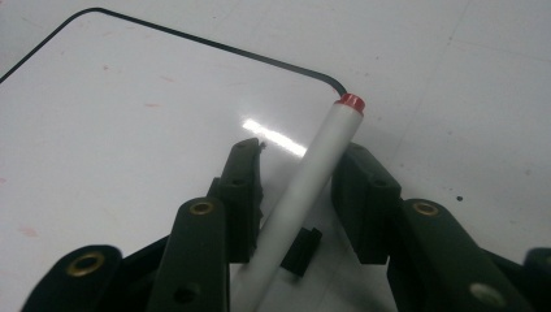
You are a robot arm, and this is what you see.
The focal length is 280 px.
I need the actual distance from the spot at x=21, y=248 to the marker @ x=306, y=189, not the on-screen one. I'd say 12.7 centimeters.
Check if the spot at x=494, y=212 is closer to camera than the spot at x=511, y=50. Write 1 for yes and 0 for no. 1
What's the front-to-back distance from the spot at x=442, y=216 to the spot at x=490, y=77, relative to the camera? Close to 5.4 centimeters.
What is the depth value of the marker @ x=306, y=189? 8.5 centimeters from the camera.
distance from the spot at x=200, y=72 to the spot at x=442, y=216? I get 12.8 centimeters.
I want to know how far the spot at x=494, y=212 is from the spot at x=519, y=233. Somewhere around 0.9 centimeters.
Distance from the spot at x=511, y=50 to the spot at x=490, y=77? It's about 1.8 centimeters.
